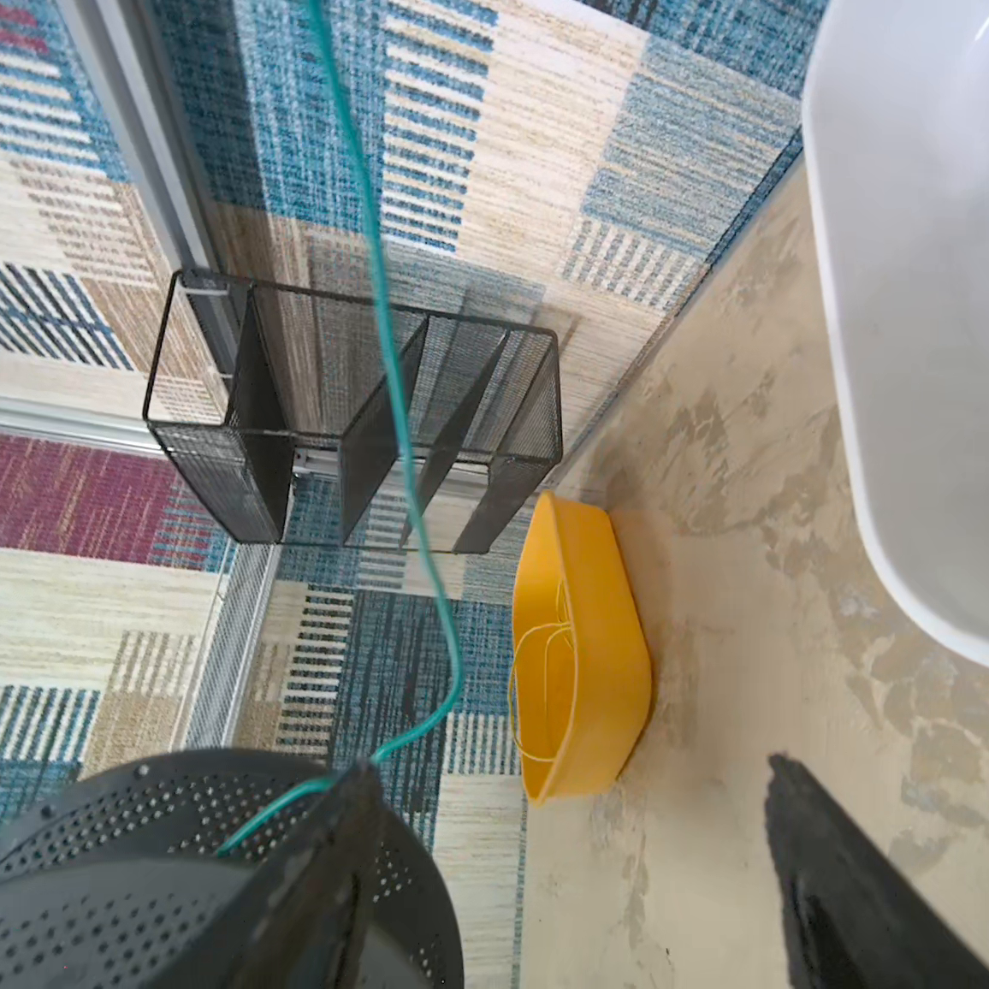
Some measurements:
Sliding the camera sideways to get the dark grey perforated plastic spool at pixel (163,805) out of the shot quickest, which way should it move, right or left?
Options: right | left
Answer:
right
Moving sideways at a steady speed, the dark grey perforated plastic spool would exit the picture slowest by heading which way, left or right?
Options: right | left
Answer:
right
